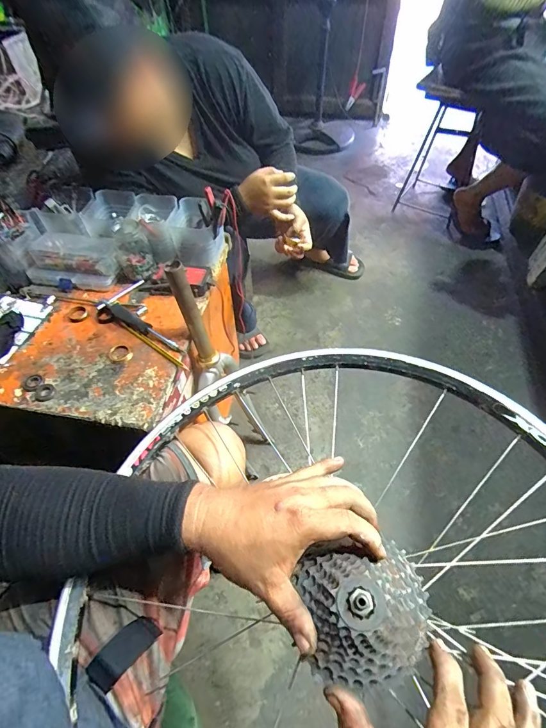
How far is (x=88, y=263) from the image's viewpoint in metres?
0.72

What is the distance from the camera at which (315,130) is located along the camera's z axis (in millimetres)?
2116

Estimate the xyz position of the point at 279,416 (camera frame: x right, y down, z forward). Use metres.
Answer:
(0.020, 0.155, 1.122)

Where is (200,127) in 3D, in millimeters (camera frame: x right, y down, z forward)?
(-153, -503, 812)

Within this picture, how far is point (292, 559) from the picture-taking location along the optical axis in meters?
0.32

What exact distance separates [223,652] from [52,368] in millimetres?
665

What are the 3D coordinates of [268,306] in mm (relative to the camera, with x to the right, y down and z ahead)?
(-15, -206, 1370)

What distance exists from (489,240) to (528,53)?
636 millimetres

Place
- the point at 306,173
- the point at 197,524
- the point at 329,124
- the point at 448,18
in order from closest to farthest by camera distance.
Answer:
the point at 197,524, the point at 306,173, the point at 448,18, the point at 329,124

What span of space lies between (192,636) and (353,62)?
2500mm

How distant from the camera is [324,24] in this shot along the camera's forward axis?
1.79m

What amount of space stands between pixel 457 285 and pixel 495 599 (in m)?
1.05

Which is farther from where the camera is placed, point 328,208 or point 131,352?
point 328,208

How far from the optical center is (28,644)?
1.138 feet

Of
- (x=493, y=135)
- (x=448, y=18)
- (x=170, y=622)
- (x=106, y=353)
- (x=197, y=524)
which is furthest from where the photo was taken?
(x=493, y=135)

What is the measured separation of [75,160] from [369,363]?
0.80 meters

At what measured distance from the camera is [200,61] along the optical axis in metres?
0.70

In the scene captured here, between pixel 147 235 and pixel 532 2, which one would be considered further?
pixel 532 2

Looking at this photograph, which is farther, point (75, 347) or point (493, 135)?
point (493, 135)

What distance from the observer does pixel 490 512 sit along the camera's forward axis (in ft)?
3.06

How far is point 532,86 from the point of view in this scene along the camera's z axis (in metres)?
1.10

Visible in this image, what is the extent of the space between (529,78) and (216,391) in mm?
1331

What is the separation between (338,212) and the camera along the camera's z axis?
108.9cm
